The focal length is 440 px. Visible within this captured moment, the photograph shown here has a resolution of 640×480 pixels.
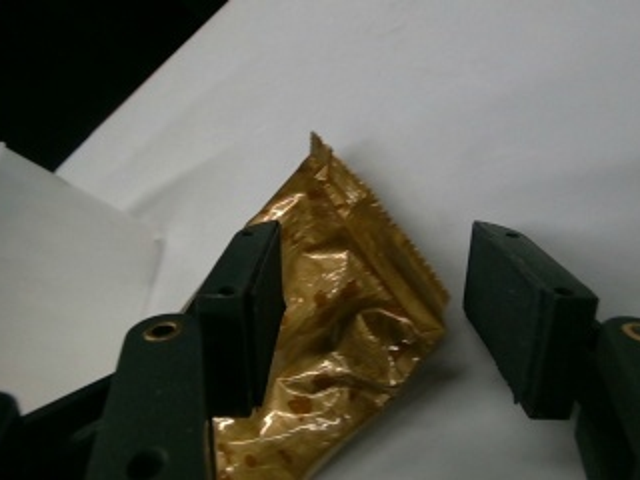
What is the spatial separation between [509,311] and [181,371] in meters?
0.057

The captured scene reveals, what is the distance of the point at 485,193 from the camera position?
127 millimetres

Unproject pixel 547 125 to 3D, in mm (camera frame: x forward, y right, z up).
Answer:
(121, 65, 33)

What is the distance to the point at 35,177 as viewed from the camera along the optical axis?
21.7 cm

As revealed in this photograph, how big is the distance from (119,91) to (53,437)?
5.291 feet

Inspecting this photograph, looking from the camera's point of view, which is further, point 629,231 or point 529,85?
point 529,85

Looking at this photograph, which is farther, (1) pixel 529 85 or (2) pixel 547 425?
(1) pixel 529 85

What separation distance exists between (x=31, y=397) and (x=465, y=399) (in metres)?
0.187

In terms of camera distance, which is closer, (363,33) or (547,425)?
(547,425)

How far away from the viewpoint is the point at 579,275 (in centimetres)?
10.2

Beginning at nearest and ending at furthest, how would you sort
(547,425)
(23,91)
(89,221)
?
(547,425) < (89,221) < (23,91)

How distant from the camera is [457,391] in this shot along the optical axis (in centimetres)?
10.9

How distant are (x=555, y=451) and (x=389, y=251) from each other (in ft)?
0.178

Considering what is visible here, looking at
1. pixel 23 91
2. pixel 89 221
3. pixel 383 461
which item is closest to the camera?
pixel 383 461

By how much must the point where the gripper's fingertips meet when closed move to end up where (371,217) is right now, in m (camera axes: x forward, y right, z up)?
(0.002, 0.000, 0.015)

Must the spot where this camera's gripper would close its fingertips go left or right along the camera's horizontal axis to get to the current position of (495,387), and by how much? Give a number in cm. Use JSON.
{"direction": "right", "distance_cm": 2.9}

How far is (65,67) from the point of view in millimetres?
1339

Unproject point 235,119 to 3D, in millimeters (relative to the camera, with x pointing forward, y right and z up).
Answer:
(271, -52, 75)

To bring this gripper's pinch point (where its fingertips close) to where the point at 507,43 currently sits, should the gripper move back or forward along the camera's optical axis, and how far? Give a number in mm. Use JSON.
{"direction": "forward", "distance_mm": 30}

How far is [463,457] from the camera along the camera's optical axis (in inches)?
3.99

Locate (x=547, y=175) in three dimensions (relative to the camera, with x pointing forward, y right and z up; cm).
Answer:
(11.6, 6.2, 1.8)

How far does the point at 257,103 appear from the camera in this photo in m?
0.257

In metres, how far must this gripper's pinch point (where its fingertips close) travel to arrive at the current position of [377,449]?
0.049

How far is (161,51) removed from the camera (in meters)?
1.432

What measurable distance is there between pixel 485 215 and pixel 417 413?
5.9 centimetres

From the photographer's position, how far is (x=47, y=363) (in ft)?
0.660

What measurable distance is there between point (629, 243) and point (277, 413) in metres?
0.091
